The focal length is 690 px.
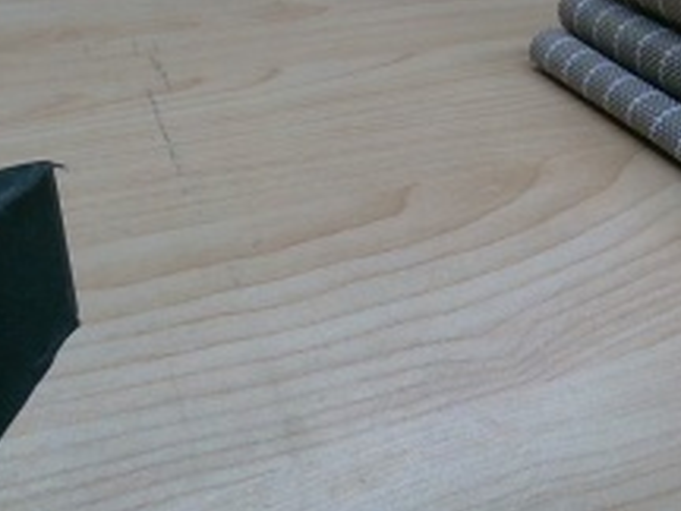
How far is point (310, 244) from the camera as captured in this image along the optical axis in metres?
0.20

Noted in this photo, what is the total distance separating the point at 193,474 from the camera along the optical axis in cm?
14.7

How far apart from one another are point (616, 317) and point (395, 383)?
0.222 ft

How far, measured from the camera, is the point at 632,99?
257 mm

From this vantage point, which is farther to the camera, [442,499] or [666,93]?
[666,93]

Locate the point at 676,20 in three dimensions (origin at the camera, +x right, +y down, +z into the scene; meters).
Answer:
(0.127, -0.089, 0.248)

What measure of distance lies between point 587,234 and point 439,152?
6.1 centimetres

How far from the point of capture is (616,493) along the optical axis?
14.7cm

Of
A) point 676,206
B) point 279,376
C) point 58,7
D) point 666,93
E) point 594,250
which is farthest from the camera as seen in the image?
point 58,7

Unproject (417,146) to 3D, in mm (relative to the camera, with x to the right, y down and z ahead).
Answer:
(29, -40, 249)

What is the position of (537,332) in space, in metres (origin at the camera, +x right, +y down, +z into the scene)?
(0.052, 0.020, 0.181)

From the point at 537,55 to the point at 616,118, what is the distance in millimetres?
50

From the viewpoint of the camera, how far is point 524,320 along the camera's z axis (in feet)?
0.60

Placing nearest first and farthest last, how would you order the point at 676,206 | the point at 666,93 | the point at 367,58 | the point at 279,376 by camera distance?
the point at 279,376, the point at 676,206, the point at 666,93, the point at 367,58

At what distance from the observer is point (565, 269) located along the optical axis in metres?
0.20

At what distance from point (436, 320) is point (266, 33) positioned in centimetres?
19.2

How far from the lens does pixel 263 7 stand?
1.127ft

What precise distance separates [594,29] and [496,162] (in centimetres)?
8.8

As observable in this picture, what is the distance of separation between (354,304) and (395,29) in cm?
19.1

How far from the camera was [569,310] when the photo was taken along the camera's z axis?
0.19m

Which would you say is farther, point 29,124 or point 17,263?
point 29,124

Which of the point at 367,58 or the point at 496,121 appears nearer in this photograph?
the point at 496,121

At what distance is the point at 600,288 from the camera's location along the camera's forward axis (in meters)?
0.20
